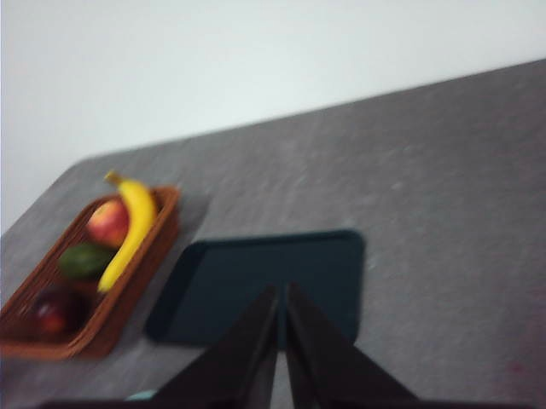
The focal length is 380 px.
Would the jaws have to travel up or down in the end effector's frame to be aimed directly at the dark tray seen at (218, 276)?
down
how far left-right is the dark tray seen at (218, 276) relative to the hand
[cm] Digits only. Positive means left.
+8.1
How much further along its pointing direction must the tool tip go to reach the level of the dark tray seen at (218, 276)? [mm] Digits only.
335
